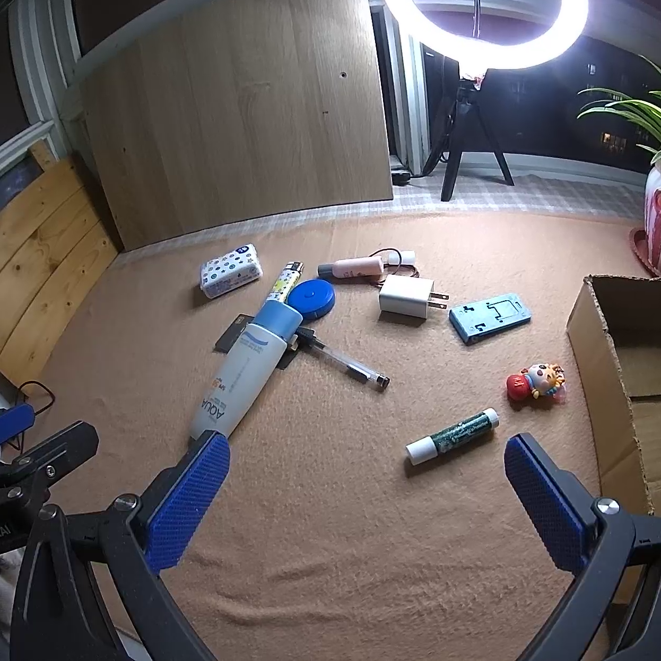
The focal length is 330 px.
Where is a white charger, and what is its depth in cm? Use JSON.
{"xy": [407, 296], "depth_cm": 29.9}
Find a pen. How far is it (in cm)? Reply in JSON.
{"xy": [345, 367], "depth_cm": 28.7}
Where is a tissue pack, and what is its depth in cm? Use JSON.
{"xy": [230, 278], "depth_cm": 36.5}
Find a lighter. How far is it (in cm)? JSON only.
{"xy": [286, 282], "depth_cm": 35.8}
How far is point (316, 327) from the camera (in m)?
0.322
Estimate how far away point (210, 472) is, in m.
0.092
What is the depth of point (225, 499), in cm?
21.9
